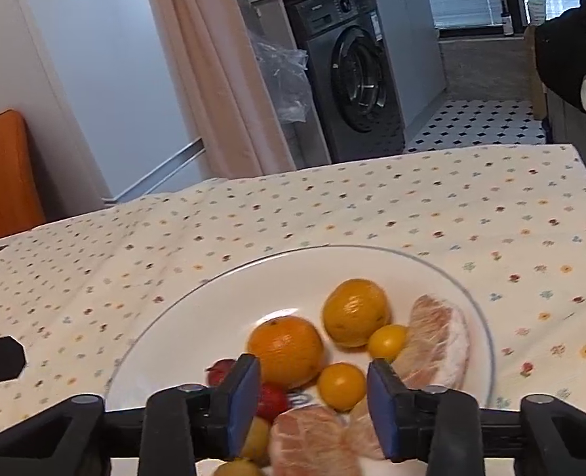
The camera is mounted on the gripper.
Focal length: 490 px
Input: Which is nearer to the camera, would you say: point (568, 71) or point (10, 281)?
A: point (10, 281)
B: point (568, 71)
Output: A
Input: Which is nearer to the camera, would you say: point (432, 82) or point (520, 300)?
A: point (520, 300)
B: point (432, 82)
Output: A
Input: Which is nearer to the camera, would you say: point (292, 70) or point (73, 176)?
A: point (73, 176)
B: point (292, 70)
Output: A
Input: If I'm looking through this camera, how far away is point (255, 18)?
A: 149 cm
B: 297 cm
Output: A
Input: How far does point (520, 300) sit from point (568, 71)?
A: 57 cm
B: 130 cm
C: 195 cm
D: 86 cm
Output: D
